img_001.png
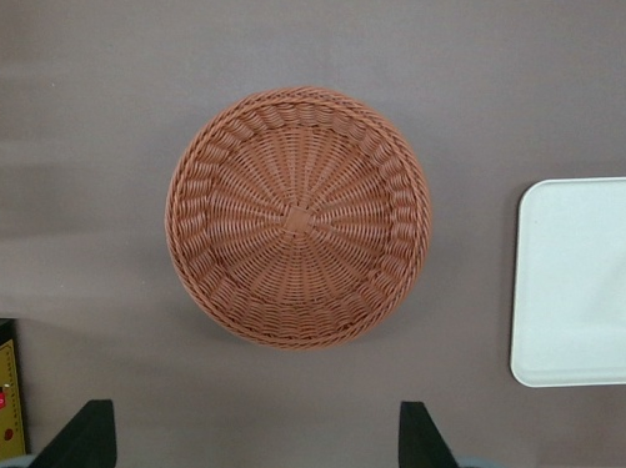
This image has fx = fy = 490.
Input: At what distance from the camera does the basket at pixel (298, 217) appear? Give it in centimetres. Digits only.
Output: 58.0
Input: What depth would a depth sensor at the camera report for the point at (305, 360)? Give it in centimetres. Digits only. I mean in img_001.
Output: 62.2
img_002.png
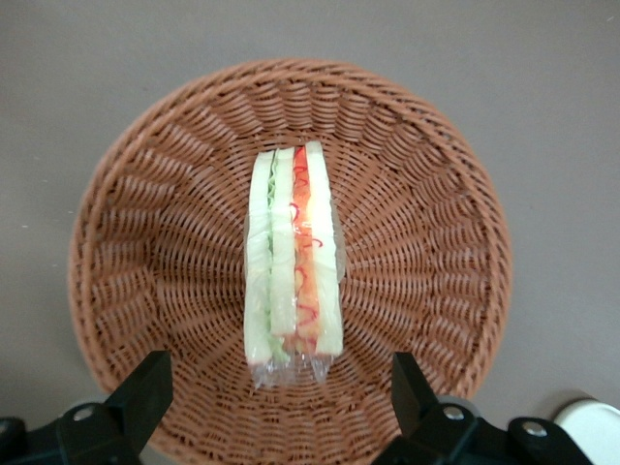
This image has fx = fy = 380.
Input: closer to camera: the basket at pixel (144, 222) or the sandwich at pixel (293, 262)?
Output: sandwich
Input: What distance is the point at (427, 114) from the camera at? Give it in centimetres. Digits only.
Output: 24.0
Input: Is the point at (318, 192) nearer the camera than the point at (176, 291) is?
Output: Yes
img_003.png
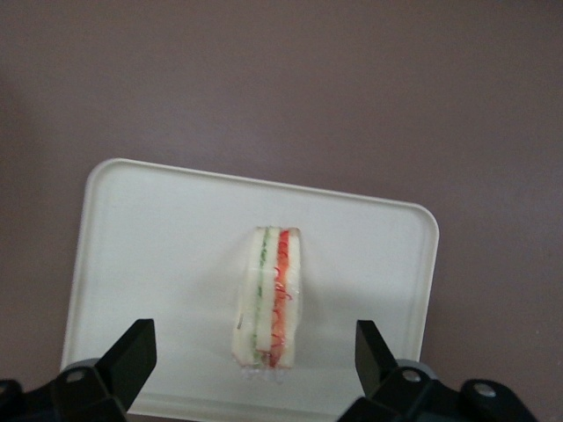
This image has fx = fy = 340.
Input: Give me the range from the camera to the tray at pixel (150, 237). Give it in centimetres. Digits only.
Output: 36.3
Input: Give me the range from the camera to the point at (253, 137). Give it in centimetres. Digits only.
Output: 37.0
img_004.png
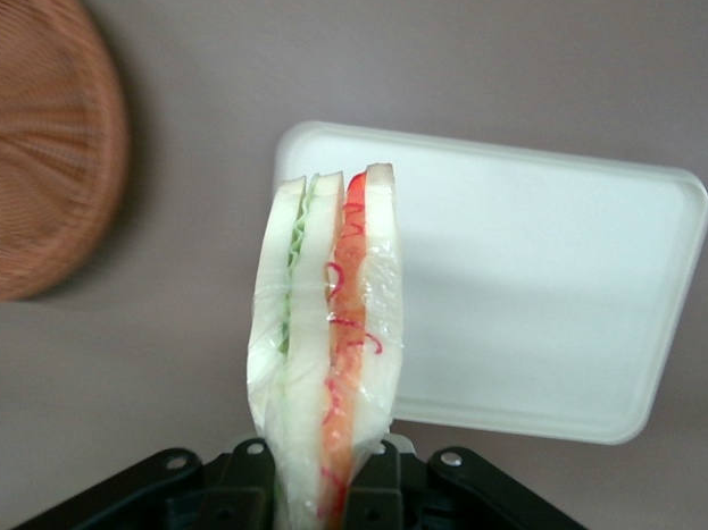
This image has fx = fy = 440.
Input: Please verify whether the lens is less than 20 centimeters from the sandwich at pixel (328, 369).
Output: Yes
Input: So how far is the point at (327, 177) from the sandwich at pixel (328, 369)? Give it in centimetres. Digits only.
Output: 7.8
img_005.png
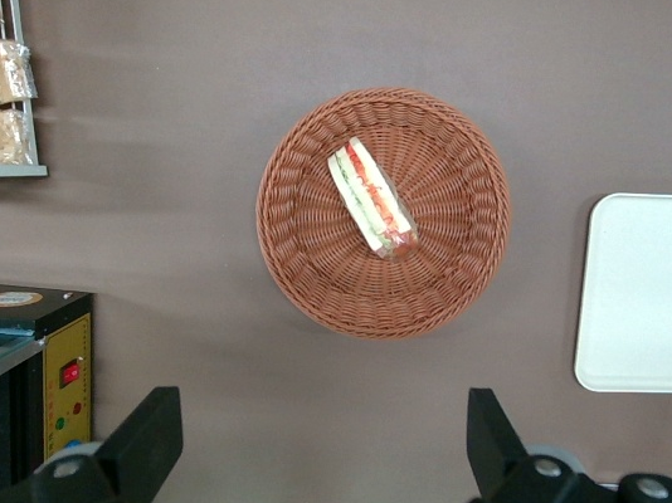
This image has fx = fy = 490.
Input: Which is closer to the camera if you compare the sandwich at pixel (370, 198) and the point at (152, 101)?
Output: sandwich at pixel (370, 198)
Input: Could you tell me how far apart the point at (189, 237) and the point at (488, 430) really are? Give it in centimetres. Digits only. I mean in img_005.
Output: 56.5
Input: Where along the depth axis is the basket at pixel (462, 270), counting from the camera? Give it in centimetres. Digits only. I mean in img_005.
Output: 59.1
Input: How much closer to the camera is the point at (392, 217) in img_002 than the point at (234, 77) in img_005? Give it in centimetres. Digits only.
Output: 31.0
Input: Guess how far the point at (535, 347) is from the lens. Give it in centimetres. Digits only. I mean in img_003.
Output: 39.0
